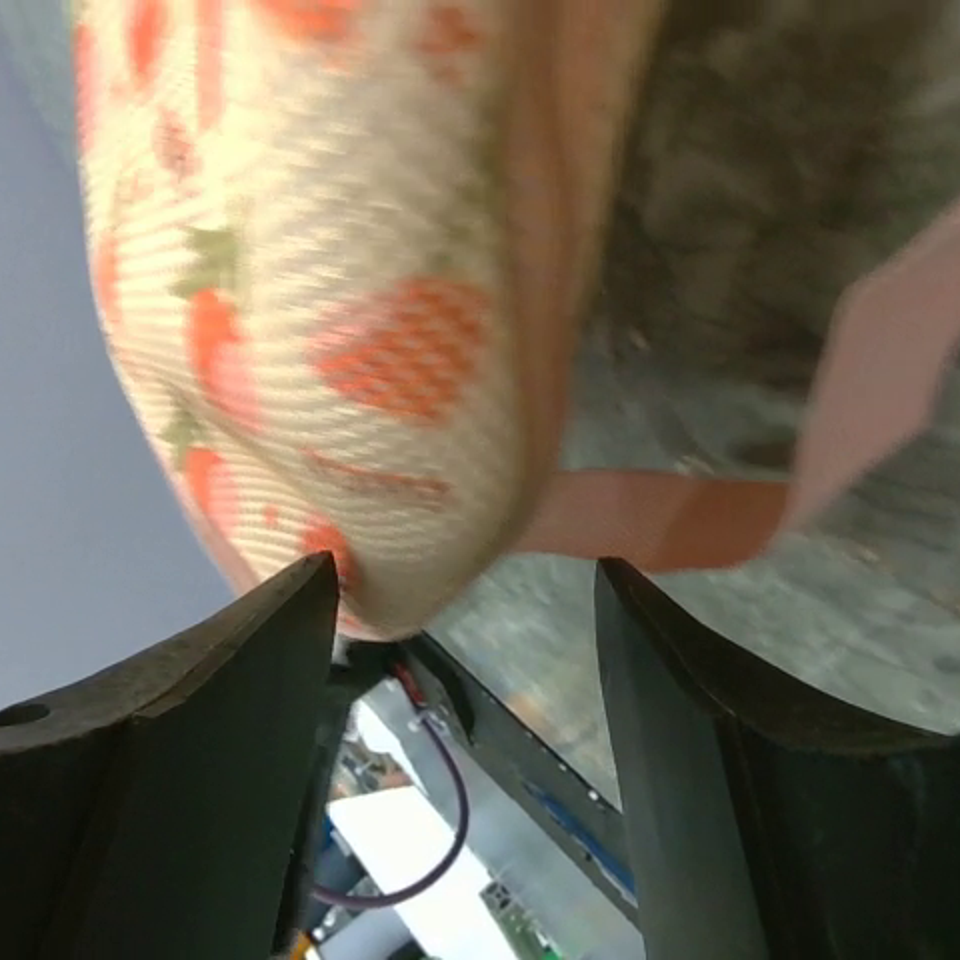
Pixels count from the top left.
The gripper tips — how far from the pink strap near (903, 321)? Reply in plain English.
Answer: Close to 8.5 cm.
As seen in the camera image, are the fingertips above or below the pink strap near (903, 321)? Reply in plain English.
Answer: In the camera image, the fingertips are below the pink strap near (903, 321).
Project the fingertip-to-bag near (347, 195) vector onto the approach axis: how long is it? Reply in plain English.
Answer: Something like 0.6 cm.
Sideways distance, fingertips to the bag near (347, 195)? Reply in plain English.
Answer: Something like 1.2 cm to the left.
